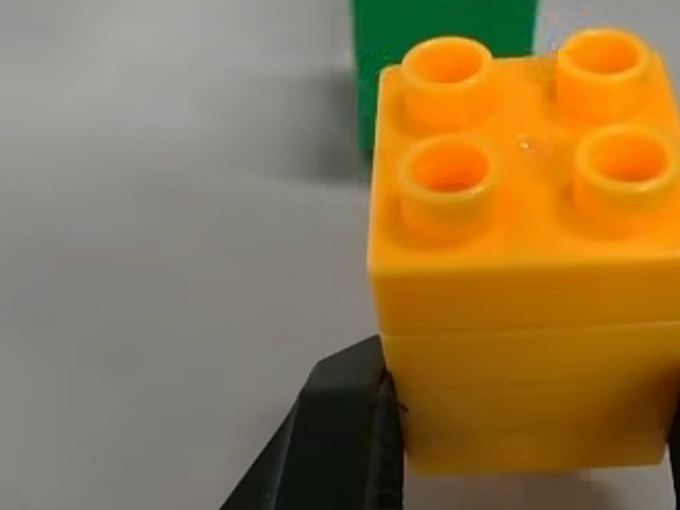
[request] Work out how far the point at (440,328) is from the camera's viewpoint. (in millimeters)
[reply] Maybe 81 mm.
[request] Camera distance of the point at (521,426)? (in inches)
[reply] Roughly 3.6 in.
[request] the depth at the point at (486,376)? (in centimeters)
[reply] 8.5 cm or so.
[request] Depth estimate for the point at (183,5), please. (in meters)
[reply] That's 0.205 m.
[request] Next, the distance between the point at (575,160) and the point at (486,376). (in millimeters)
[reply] 25 mm
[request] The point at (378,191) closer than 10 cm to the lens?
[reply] Yes.
